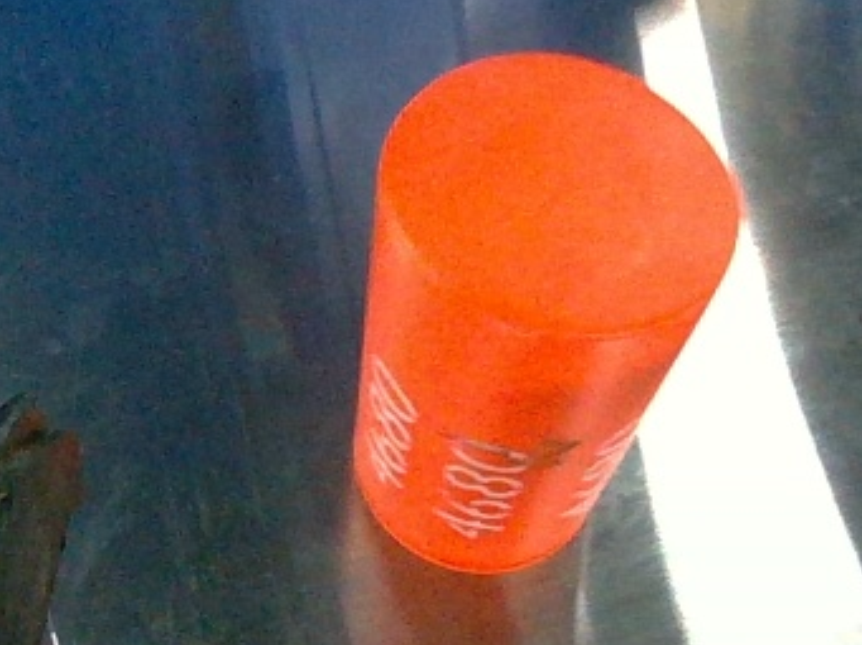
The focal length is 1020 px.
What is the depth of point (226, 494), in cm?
18.9
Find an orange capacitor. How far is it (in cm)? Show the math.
Pixel: (539, 309)
Edge pixels: (373, 230), (655, 388)
Size in the image = sqrt((655 - 373)^2 + (388 - 230)^2) = 323 px
Real size: about 4.2 cm
Depth = focal length * real size / size in the image = 1020 * 4.2 / 323 = 13.3 cm
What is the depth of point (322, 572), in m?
0.180
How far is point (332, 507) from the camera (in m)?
0.188
